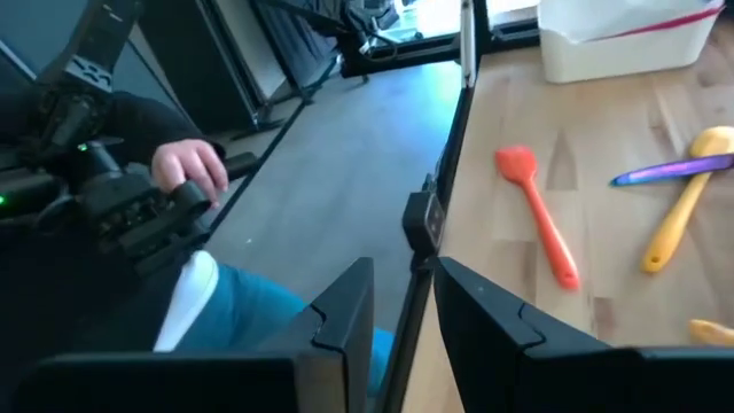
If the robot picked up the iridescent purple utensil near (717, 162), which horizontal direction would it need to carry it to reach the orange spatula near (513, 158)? Left.
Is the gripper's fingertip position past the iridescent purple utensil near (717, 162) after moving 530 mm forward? Yes.
